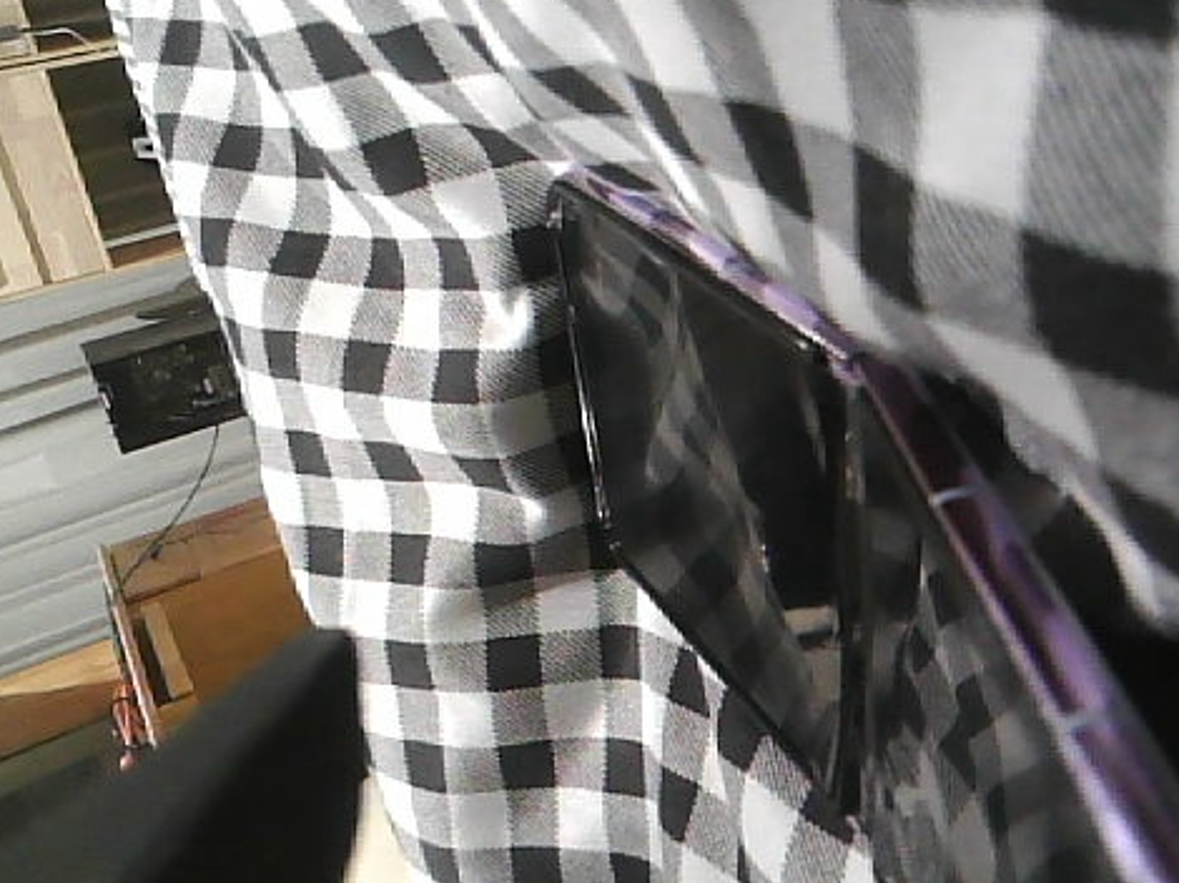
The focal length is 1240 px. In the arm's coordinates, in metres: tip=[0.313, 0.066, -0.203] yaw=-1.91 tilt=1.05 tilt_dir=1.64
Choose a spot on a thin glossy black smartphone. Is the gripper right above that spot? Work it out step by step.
Thin glossy black smartphone: at (703, 495)
Spot straight below the gripper: (882, 631)
Offset right in the picture ≈ -0.045 m
Offset up in the picture ≈ -0.021 m (measured in the arm's xy plane; from this camera angle, the point appears above the landing spot)
Picture right, in the arm's axes = (cos(yaw), sin(yaw)) = (cos(-1.91), sin(-1.91)) = (-0.333, -0.943)
Picture up, in the arm's axes = (-sin(yaw), cos(yaw)) = (0.943, -0.333)
Move = offset right × picture right + offset up × picture up = -0.045 × (-0.333, -0.943) + (-0.021) × (0.943, -0.333) = (-0.005, 0.049) m
Goal = tip + move = (0.313, 0.066) + (-0.005, 0.049) = (0.308, 0.115) m
Distance to move = √((-0.005)² + 0.049²) = 0.049 m
Lined up (within 0.02 m)? 0.049 ≥ 0.02, so no
